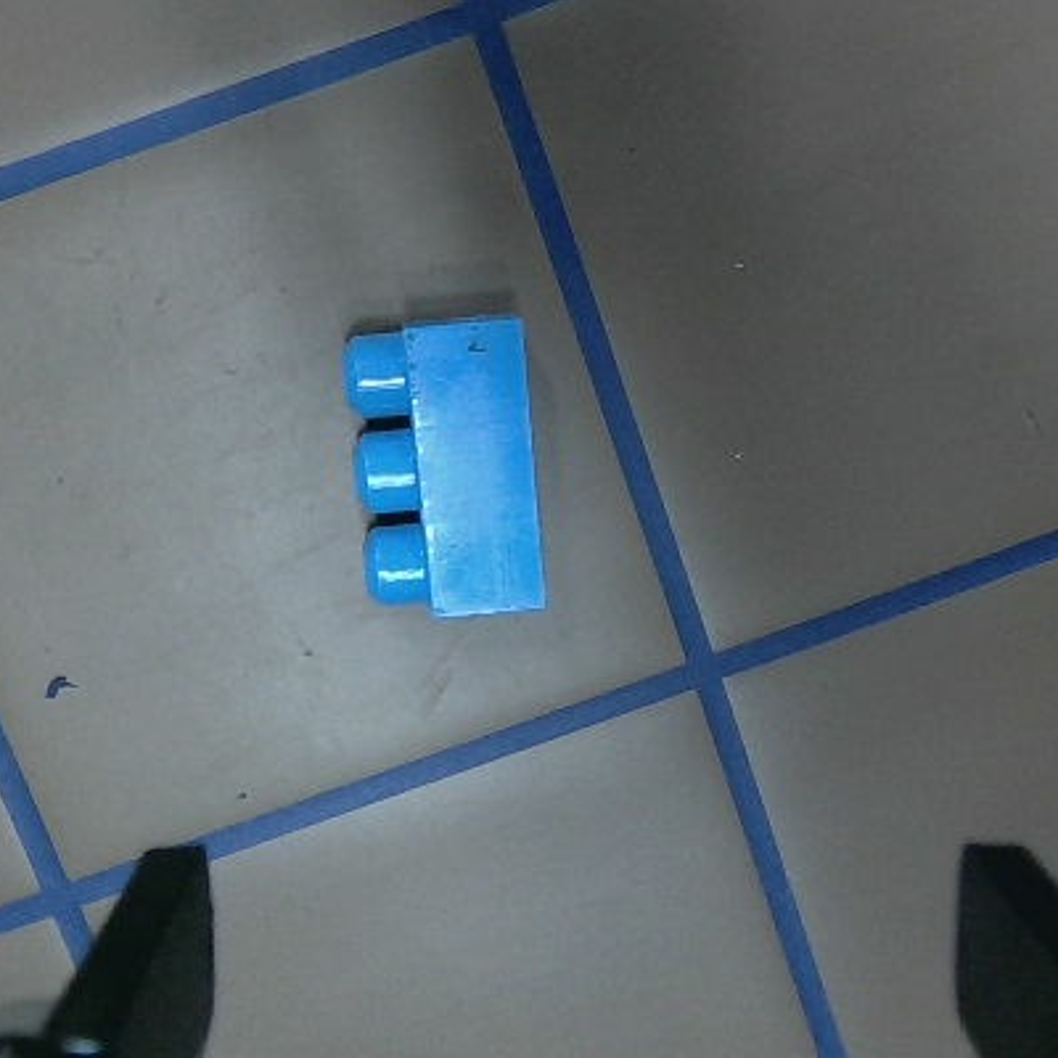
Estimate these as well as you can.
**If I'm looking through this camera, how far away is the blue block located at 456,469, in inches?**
15.3 in

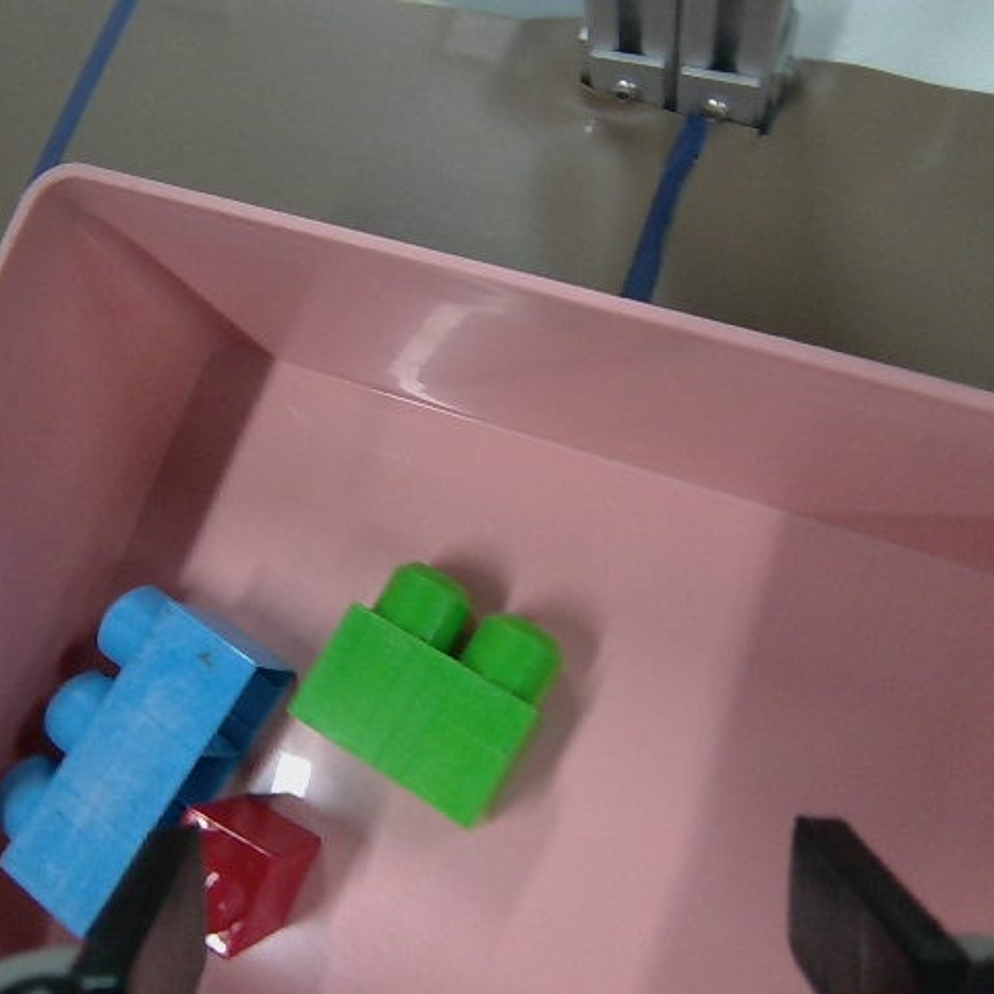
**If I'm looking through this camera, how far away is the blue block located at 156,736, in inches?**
11.4 in

